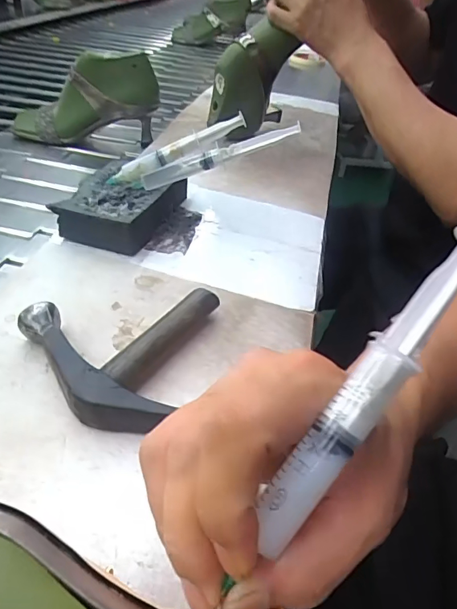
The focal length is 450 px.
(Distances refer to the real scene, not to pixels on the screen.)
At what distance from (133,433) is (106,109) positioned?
593 millimetres

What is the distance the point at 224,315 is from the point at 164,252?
0.334 ft

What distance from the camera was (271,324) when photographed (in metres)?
0.36

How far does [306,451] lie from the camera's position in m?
0.15

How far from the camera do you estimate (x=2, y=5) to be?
165.9 centimetres

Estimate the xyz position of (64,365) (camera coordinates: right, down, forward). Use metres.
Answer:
(-0.100, 0.037, 0.277)

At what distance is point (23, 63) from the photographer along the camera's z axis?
1201 millimetres

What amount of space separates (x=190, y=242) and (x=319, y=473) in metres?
0.32

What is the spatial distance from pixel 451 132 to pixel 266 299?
12.94 inches

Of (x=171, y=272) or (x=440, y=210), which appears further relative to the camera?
(x=440, y=210)

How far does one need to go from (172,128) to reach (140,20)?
1.83 metres

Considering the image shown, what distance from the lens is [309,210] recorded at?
52.2cm

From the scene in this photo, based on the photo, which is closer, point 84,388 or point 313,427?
point 313,427

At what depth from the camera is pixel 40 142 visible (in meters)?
0.73

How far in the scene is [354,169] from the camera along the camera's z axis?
2397mm

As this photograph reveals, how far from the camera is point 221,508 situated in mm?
137

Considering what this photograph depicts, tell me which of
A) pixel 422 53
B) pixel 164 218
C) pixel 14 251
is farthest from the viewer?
pixel 422 53

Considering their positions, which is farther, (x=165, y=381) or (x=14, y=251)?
(x=14, y=251)

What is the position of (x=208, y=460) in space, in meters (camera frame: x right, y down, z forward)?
(-0.006, 0.048, 0.140)

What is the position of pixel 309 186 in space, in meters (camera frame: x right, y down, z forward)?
(0.101, -0.147, 0.569)

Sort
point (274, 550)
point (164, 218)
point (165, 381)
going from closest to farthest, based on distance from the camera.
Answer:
point (274, 550), point (165, 381), point (164, 218)

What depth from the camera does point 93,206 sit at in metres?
0.41

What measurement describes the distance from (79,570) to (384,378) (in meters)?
0.12
